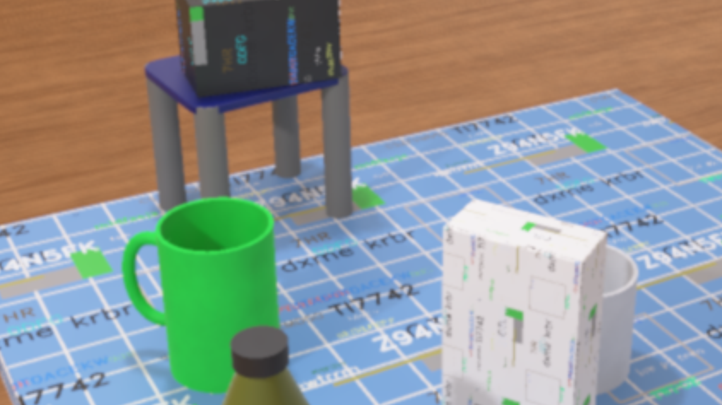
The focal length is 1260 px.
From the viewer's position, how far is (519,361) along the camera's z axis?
29.83 inches

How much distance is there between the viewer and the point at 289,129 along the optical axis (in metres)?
1.177

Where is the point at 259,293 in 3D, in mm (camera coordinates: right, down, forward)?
(-69, 62, 884)

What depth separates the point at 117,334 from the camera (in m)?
0.978

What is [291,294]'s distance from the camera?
3.343 feet

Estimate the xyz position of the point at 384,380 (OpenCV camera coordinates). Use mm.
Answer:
(17, 128, 914)

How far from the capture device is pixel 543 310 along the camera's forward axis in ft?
2.401

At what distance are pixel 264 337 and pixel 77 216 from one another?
0.512m

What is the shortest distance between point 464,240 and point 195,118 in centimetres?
35.1

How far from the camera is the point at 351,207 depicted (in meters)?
1.131

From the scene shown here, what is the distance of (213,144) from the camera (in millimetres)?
1027

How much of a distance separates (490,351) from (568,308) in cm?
6.8

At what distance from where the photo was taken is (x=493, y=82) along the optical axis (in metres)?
2.944
